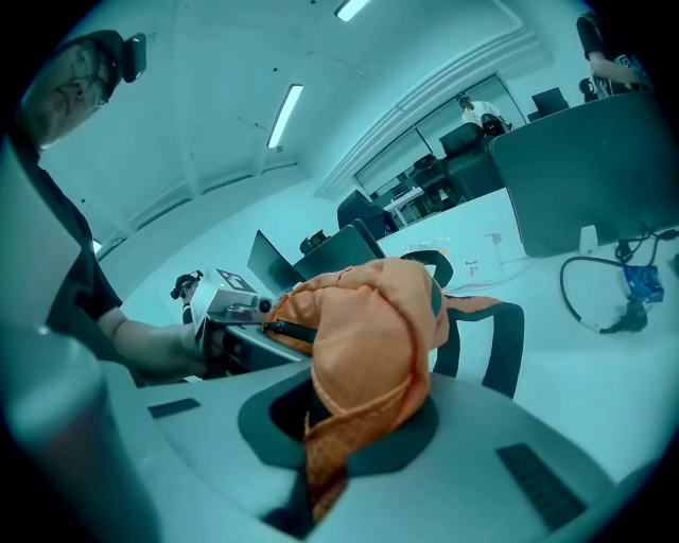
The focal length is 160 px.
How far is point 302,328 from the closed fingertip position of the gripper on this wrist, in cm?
4.6

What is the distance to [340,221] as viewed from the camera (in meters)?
1.373

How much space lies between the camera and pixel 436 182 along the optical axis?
191.5 cm

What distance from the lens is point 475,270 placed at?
314 millimetres

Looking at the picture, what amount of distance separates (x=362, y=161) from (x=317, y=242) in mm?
2288

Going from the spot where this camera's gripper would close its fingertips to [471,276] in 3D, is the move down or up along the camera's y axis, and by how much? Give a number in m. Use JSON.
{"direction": "up", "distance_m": 0.049}

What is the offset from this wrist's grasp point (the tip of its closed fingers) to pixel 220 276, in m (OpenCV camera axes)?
(-0.146, -0.051, 0.067)

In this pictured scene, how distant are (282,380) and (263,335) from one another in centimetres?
9.7

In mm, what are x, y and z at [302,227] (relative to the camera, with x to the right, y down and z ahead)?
(-807, -975, 3205)

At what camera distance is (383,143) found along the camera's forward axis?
2.557m

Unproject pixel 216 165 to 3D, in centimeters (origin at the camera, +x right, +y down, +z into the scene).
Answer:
(-226.8, -197.5, 214.8)

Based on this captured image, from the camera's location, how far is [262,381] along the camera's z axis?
2.49 inches

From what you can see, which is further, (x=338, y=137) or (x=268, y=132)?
(x=338, y=137)

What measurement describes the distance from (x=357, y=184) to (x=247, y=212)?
8.210ft

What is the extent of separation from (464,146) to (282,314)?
1447 millimetres

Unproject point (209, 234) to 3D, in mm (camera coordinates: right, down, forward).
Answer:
(-2326, -698, 2316)

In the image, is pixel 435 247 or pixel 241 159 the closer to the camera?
pixel 435 247

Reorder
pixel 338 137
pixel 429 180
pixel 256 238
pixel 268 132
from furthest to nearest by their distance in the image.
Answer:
pixel 338 137
pixel 268 132
pixel 429 180
pixel 256 238

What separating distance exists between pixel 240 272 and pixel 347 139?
10.396 ft

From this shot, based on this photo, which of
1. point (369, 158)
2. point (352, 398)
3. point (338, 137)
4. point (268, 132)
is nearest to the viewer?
point (352, 398)

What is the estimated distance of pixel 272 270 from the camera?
0.785 meters

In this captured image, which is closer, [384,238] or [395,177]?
[384,238]

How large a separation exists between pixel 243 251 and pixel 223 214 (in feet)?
2.838

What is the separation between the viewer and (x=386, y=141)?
8.248 feet

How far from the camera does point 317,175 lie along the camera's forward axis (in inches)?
138.31

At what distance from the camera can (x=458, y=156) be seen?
818 millimetres

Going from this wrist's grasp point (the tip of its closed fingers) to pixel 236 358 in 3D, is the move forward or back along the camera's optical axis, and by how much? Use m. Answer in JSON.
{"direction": "forward", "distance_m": 0.026}
